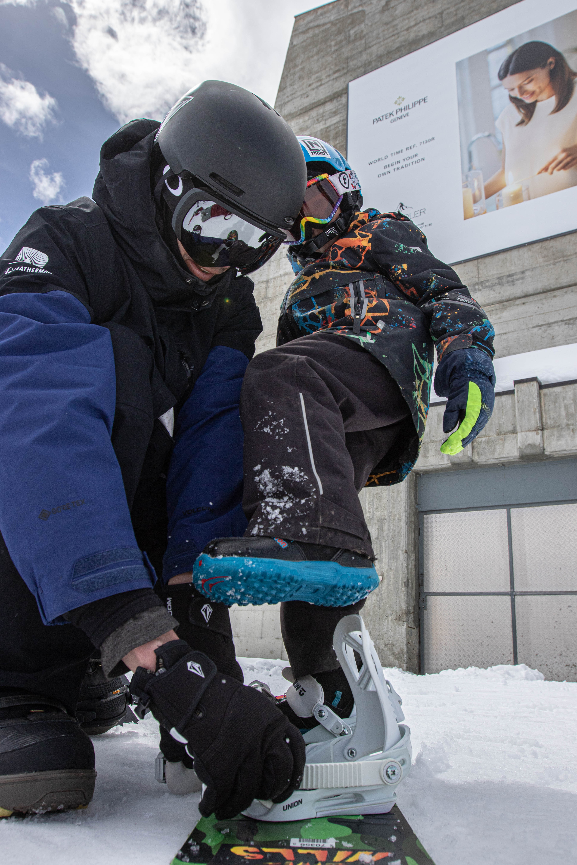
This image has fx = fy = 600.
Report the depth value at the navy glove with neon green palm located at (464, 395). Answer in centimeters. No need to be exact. 88 centimeters
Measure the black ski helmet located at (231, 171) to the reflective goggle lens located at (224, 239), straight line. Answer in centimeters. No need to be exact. 10 centimeters
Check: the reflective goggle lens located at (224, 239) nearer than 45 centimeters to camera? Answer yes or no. no
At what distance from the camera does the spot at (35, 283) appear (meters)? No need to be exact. 0.76 meters
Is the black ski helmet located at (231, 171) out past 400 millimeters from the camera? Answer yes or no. yes
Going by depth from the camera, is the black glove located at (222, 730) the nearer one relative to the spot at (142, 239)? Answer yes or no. yes
